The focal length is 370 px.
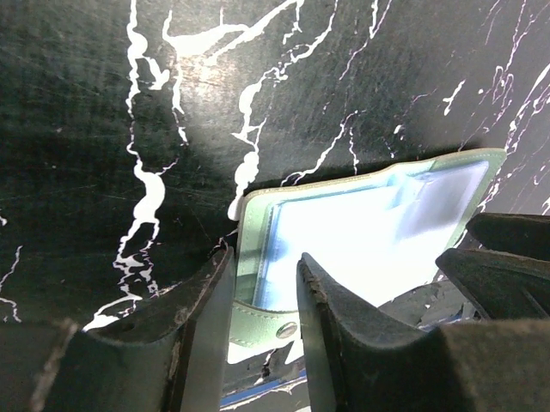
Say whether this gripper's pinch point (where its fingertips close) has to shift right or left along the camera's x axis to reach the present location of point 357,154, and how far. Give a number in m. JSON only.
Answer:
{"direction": "right", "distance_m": 0.039}

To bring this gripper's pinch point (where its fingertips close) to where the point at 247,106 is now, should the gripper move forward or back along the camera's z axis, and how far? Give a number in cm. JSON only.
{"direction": "back", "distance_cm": 3.5}

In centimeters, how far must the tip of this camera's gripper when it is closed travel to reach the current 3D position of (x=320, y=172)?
4.0

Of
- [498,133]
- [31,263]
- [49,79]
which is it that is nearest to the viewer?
[49,79]

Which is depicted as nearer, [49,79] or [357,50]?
[49,79]

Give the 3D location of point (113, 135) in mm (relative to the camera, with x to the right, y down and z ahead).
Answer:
(-43, -19, 99)

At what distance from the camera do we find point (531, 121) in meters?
0.217

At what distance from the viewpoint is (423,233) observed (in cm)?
21.8

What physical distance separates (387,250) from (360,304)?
0.405 ft

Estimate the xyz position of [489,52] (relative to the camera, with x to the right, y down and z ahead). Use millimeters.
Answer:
(92, -66, 160)

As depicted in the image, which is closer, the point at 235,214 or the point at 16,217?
the point at 16,217

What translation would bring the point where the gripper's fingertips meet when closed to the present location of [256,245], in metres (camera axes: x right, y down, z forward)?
(-0.002, -0.003, 0.002)

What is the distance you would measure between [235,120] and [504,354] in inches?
3.85

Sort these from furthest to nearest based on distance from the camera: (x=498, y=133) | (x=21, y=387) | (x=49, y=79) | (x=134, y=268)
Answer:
(x=498, y=133)
(x=134, y=268)
(x=49, y=79)
(x=21, y=387)

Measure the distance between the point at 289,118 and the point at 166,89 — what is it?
43 millimetres

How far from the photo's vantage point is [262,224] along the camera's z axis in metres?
0.145

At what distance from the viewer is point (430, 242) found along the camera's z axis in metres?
0.229

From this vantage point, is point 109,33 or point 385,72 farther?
point 385,72

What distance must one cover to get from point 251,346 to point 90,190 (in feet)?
0.398

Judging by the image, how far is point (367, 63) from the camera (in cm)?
12.9

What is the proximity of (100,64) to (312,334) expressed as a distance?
0.273 ft

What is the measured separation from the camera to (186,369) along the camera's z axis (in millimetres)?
65

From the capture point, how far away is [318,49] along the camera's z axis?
0.116 m

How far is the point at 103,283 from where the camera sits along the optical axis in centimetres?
12.6

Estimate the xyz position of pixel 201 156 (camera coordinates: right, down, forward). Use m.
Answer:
(-0.023, -0.016, 0.117)

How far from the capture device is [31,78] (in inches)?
3.22
